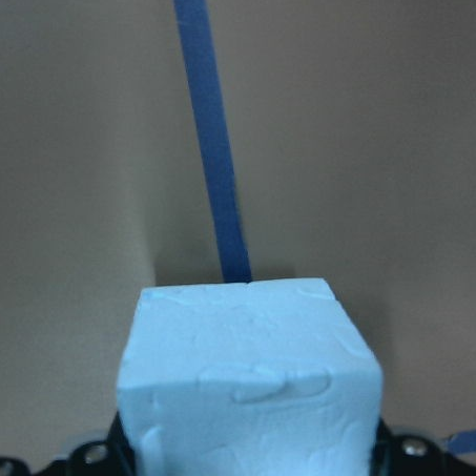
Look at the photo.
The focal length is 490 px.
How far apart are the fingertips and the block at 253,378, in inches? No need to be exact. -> 2 in in a straight line.
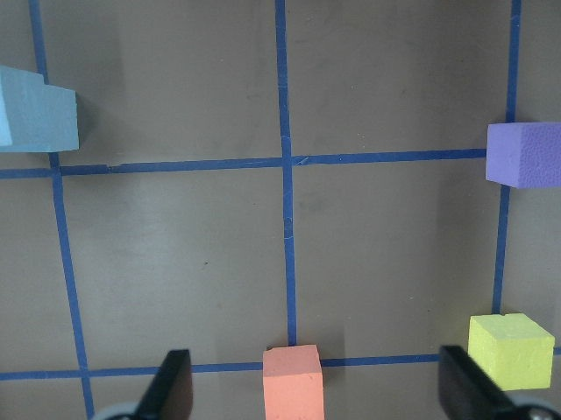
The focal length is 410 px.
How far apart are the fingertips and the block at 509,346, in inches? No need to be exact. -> 13 in in a straight line.
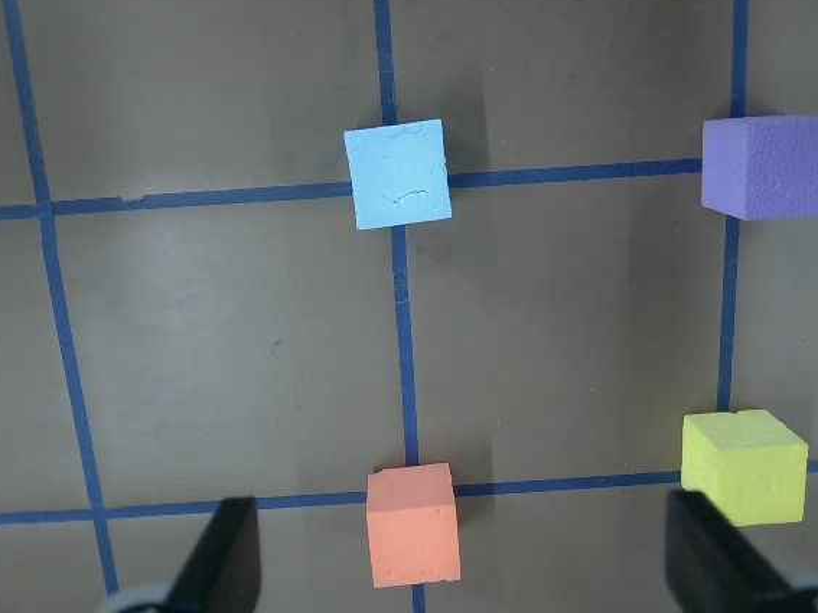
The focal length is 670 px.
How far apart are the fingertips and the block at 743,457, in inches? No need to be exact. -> 14 in in a straight line.
